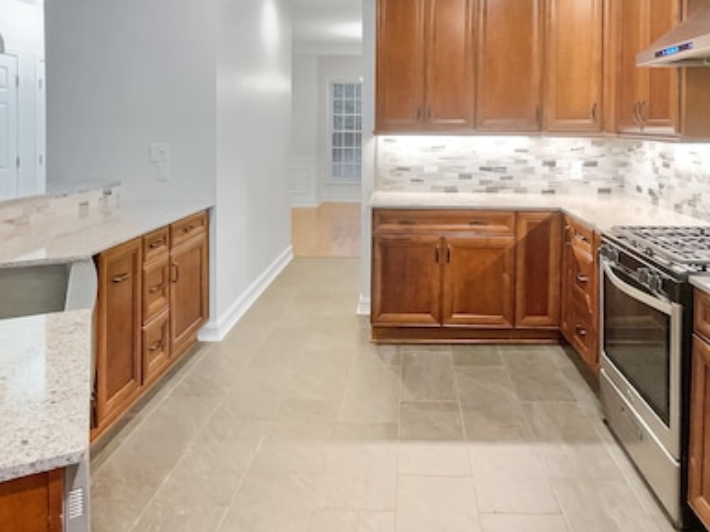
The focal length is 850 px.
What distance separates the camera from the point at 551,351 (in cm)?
503

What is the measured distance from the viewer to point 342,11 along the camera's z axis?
842 cm

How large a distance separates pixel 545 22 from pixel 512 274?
1.57m

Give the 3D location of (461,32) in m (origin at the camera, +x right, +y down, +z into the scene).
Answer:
(0.67, -1.46, 5.34)

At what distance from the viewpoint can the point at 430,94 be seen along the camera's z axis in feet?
17.7

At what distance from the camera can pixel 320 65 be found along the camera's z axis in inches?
503

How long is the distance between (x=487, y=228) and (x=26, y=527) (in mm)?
4092

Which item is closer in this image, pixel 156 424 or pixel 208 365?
pixel 156 424

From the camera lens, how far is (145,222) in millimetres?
4179

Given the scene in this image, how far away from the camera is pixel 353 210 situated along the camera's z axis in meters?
12.7

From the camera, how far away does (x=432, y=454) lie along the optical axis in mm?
3415

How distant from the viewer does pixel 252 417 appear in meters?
3.89

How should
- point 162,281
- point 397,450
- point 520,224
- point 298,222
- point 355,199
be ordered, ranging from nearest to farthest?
point 397,450, point 162,281, point 520,224, point 298,222, point 355,199

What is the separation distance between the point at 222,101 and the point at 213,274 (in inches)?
41.8

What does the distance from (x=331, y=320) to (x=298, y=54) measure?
7.64 m

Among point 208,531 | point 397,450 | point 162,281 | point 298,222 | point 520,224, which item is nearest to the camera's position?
point 208,531

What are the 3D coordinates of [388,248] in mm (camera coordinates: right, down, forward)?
(200, -104, 5124)

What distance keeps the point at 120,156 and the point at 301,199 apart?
25.7 feet

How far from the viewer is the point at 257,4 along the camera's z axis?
249 inches

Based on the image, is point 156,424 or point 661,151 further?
point 661,151

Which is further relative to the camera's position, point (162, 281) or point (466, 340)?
point (466, 340)

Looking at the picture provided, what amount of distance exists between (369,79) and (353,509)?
136 inches

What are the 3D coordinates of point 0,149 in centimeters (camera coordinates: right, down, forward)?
(-288, -95, 711)
